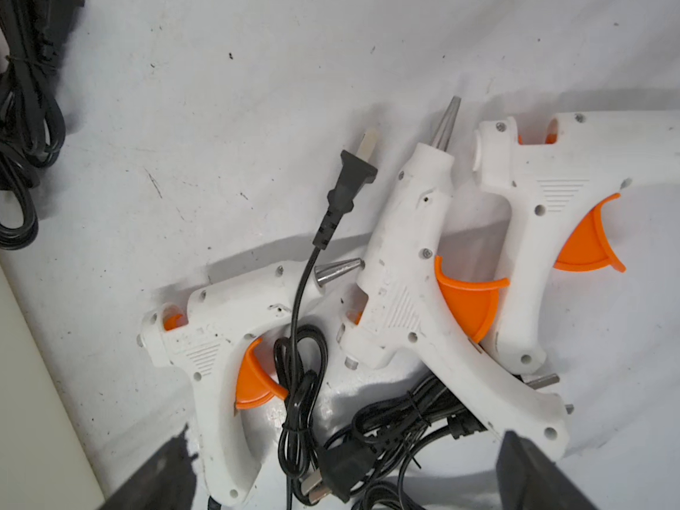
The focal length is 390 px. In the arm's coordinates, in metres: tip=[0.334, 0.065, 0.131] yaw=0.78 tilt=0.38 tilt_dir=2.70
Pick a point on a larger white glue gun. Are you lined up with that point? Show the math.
Larger white glue gun: pixel (405, 319)
Going straight down, the gripper lands at: (379, 326)
Offset right in the image ≈ 0.012 m
Offset up in the image ≈ 0.005 m
Image right, in the arm's axes = (cos(yaw), sin(yaw)) = (cos(0.78), sin(0.78)) = (0.711, 0.703)
Image up, in the arm's axes = (-sin(yaw), cos(yaw)) = (-0.703, 0.711)
Move = offset right × image right + offset up × image up = 0.012 × (0.711, 0.703) + 0.005 × (-0.703, 0.711) = (0.005, 0.012) m
Goal = tip + move = (0.334, 0.065) + (0.005, 0.012) = (0.339, 0.077) m
Length of the move = √(0.005² + 0.012²) = 0.013 m
Lined up (within 0.02 m)? 0.013 < 0.02, so yes
